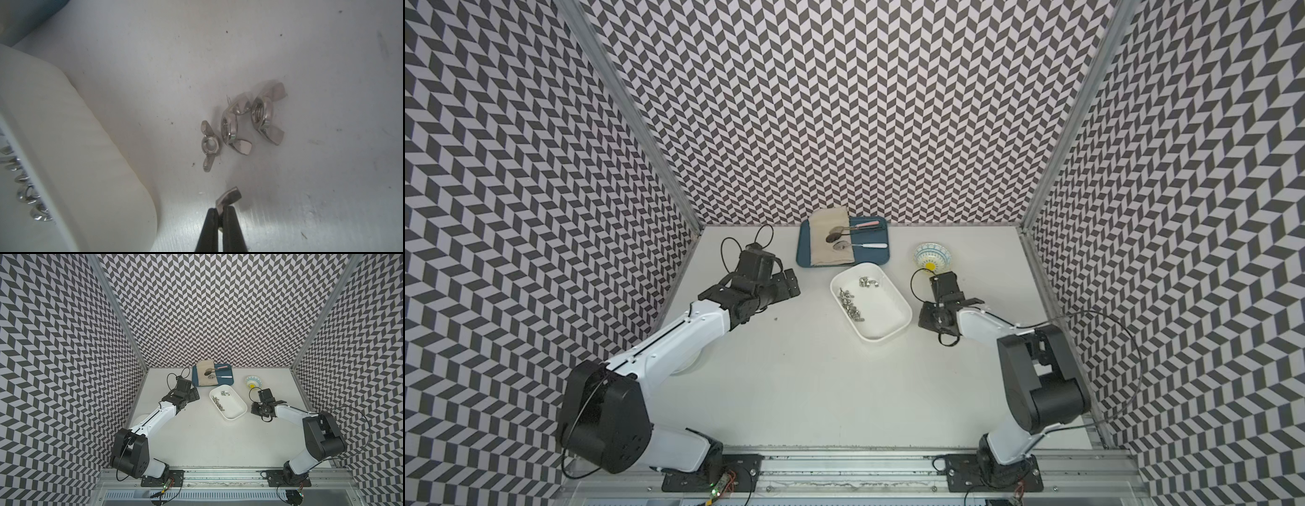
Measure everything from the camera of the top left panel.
**Question:** Is the point at (197, 17) or the point at (103, 104) the nearer one?
(a) the point at (103, 104)
(b) the point at (197, 17)
**Answer:** (b) the point at (197, 17)

**Question:** How far away from the viewer does the wing nut near (229, 198) sit?
(a) 10.3 cm
(b) 19.8 cm
**Answer:** (a) 10.3 cm

**Question:** Which one is less deep in the scene, the point at (147, 24) or the storage box near (87, 163)?
(a) the storage box near (87, 163)
(b) the point at (147, 24)
**Answer:** (a) the storage box near (87, 163)

**Question:** distance from camera to the point at (80, 139)?
(a) 10.2 cm
(b) 4.9 cm
**Answer:** (a) 10.2 cm

**Question:** how far apart the storage box near (87, 163) and the wing nut near (229, 198)
(a) 10.0 cm
(b) 20.3 cm
**Answer:** (a) 10.0 cm

